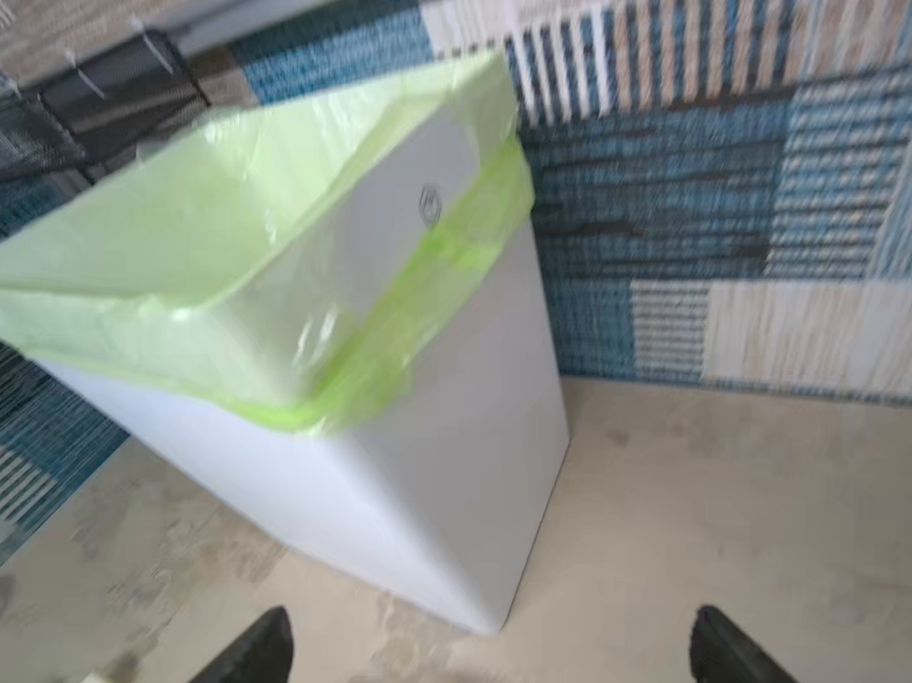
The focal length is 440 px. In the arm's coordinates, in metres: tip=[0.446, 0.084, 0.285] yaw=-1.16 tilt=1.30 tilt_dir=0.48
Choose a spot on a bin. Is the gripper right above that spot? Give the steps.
Bin: at (280, 296)
Going straight down, the gripper lands: below the image
Offset right in the image ≈ -0.053 m
Offset up in the image ≈ 0.081 m
Image right, in the arm's axes = (cos(yaw), sin(yaw)) = (cos(-1.16), sin(-1.16)) = (0.399, -0.917)
Image up, in the arm's axes = (-sin(yaw), cos(yaw)) = (0.917, 0.399)
Move = offset right * image right + offset up * image up = -0.053 * (0.399, -0.917) + 0.081 * (0.917, 0.399) = (0.053, 0.081) m
New position = tip + move = (0.446, 0.084) + (0.053, 0.081) = (0.499, 0.165) m
Distance to move = sqrt(0.053^2 + 0.081^2) = 0.097 m
Lined up (within 0.02 m)? 0.097 >= 0.02, so no
